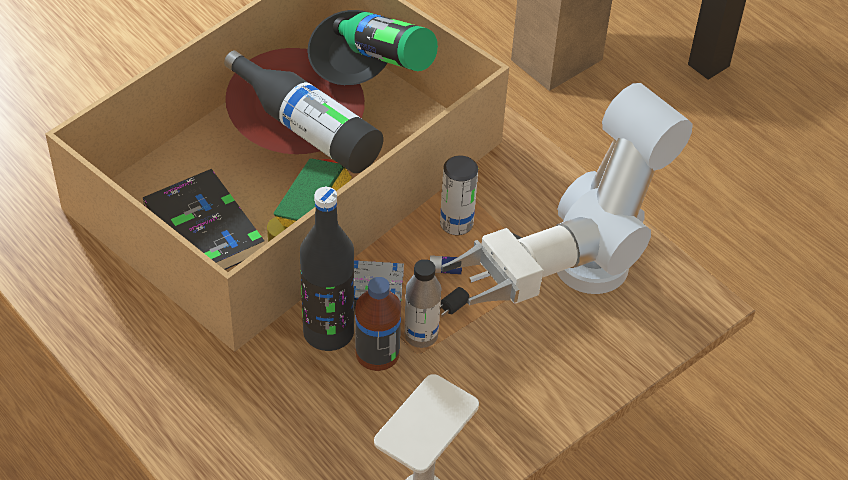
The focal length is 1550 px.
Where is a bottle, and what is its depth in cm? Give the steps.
Location: (378, 326)
Edge pixels: (356, 323), (400, 323)
Apparent size = 400 − 356 = 44 px
True size ≈ 6.2 cm
Distance = focal length × true size / apparent size = 1550 × 6.2 / 44 = 218.4 cm
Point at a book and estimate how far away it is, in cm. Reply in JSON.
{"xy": [207, 218], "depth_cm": 239.8}
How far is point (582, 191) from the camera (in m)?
2.281
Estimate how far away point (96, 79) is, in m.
2.631
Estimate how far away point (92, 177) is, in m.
2.278
